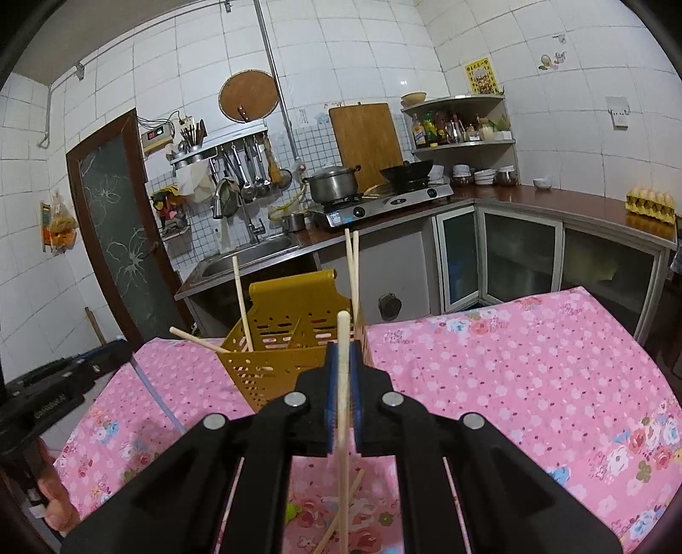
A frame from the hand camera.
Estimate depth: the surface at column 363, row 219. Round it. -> Looks like 1.2 metres.
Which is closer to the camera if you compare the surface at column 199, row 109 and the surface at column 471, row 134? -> That's the surface at column 199, row 109.
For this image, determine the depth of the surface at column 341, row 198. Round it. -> The depth is 1.2 metres.
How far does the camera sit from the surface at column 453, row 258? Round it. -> Its depth is about 1.3 metres.
